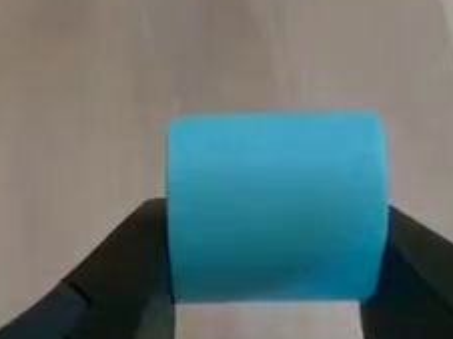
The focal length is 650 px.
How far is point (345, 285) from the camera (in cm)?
9.0
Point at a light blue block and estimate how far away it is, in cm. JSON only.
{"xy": [275, 173], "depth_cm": 8.7}
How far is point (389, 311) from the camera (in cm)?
8.7
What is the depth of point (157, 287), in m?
0.077
